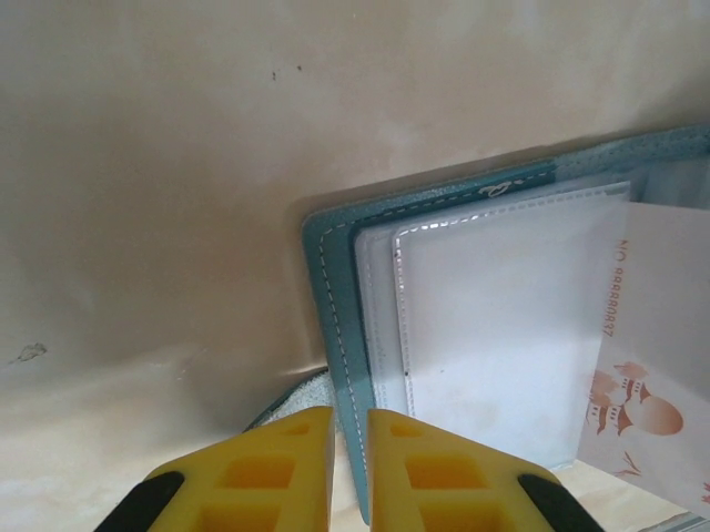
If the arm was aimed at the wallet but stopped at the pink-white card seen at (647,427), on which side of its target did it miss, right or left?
Right
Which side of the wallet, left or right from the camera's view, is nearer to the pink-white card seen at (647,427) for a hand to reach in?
Right
